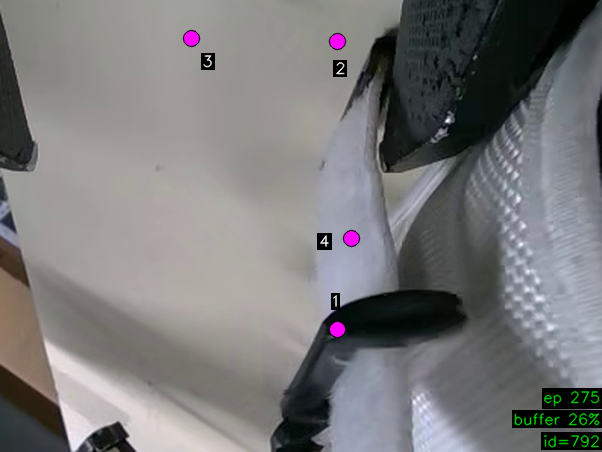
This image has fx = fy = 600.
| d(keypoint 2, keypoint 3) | 3.5 centimetres. |
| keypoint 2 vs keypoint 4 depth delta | 3.1 centimetres. |
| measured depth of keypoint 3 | 12.8 centimetres. |
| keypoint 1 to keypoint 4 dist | 2.0 centimetres. |
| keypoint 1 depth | 6.3 centimetres. |
